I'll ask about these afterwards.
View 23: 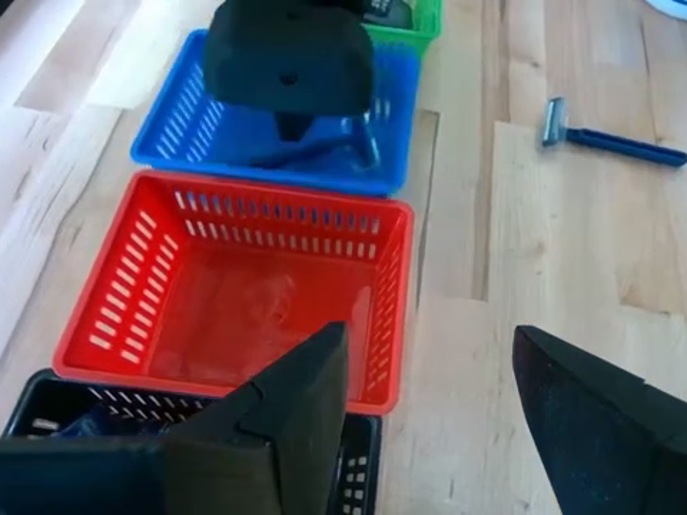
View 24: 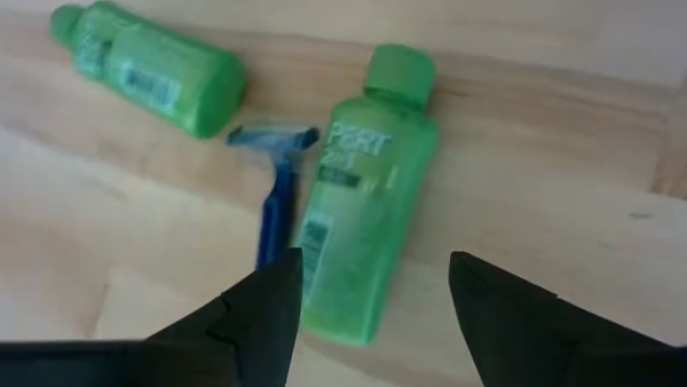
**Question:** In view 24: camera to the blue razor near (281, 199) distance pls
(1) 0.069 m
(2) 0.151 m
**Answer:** (2) 0.151 m

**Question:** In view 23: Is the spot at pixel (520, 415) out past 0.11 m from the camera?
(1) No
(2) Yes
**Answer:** (2) Yes

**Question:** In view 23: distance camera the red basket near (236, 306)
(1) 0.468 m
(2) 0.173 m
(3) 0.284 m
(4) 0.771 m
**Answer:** (3) 0.284 m

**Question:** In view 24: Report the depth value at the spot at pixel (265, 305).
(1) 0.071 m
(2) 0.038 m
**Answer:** (1) 0.071 m

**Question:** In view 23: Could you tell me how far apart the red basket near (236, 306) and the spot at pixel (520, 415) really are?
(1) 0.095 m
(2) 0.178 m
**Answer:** (2) 0.178 m

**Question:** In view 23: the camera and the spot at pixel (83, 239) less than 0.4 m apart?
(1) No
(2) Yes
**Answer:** (2) Yes

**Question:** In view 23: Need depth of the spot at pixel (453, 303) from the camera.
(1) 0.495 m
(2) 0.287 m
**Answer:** (2) 0.287 m

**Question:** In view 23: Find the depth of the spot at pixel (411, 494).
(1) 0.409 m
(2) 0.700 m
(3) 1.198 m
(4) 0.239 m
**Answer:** (4) 0.239 m

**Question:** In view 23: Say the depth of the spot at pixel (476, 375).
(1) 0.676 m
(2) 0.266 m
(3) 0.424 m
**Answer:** (2) 0.266 m

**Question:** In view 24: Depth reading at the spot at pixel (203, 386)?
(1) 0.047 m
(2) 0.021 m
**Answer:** (1) 0.047 m

